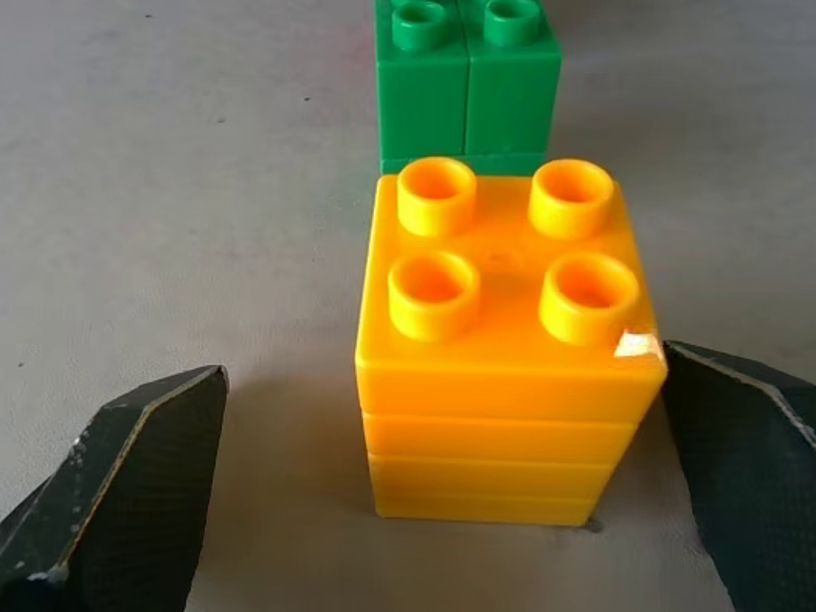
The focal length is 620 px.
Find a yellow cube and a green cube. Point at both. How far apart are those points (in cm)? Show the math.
Yellow cube: pixel (509, 344), depth ≈ 6.7 cm
Green cube: pixel (469, 66), depth ≈ 10.7 cm
Offset in the image plane ≈ 4.9 cm
Depth offset = 10.7 − 6.7 = 4.0 cm
Total distance = √(offset in the image plane² + depth offset²) = √(4.9² + 4.0²) = 6.3 cm
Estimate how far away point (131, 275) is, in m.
0.122
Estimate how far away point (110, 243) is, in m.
0.128
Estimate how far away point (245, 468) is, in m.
0.097
